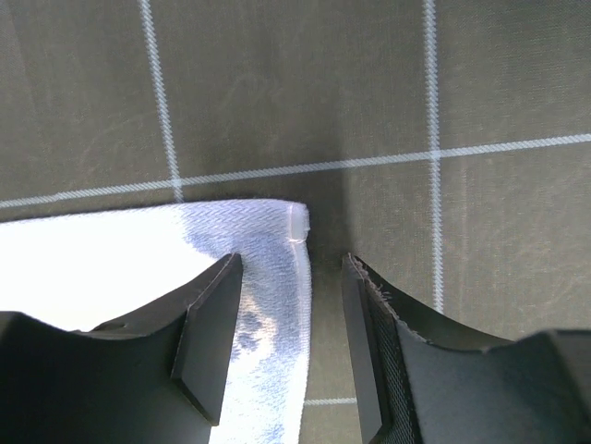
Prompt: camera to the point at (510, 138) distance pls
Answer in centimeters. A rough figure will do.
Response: roughly 14 centimeters

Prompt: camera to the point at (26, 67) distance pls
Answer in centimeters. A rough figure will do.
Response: roughly 14 centimeters

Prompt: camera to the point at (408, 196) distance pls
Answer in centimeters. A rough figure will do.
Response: roughly 14 centimeters

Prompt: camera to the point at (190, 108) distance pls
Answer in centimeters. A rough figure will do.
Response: roughly 14 centimeters

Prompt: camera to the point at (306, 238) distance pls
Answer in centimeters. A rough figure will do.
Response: roughly 15 centimeters

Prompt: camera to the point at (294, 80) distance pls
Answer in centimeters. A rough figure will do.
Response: roughly 14 centimeters

